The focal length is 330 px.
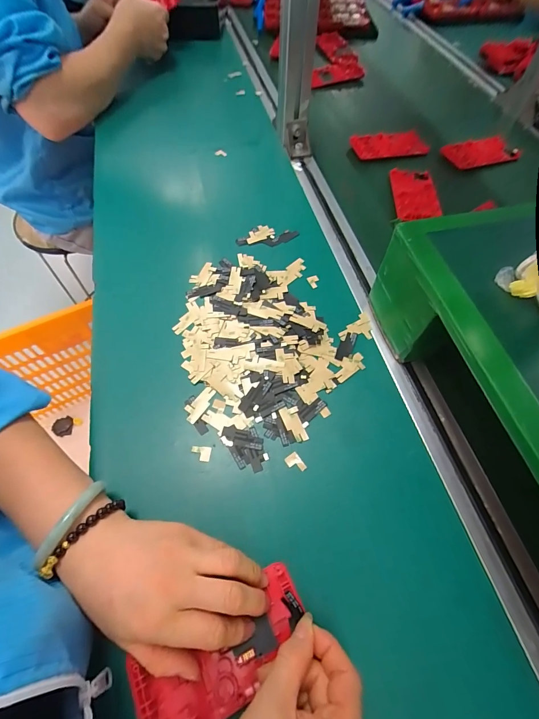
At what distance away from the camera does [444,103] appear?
717 millimetres

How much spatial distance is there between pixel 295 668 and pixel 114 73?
2.672 feet

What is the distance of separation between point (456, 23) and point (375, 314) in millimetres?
966

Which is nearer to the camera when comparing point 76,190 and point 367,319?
point 367,319

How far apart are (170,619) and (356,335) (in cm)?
29.4

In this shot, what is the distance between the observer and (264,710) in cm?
19.1

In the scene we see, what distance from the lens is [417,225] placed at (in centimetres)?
29.8

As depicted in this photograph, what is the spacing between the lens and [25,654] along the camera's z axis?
0.527 feet

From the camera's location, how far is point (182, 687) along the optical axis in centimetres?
23.0

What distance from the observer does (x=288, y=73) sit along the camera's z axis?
1.514ft

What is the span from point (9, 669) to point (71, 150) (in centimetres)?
79.6

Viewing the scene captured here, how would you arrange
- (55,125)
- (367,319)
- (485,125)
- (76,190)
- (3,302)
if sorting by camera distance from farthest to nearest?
(3,302) > (76,190) > (485,125) > (55,125) > (367,319)

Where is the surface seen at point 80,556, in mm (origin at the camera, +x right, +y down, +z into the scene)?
(-128, 133, 226)

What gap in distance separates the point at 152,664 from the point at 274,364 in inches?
9.60

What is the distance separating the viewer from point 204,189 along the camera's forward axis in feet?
2.175

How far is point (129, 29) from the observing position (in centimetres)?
58.4

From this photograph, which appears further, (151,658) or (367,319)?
(367,319)

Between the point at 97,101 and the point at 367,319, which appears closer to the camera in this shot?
the point at 367,319

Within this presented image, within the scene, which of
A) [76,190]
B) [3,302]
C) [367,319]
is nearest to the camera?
[367,319]

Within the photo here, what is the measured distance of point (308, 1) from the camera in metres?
0.383

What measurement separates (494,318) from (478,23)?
3.383 feet

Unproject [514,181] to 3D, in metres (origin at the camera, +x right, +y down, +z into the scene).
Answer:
(0.376, -0.274, 0.514)

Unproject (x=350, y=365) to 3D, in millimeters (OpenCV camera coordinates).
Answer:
(84, 6, 350)
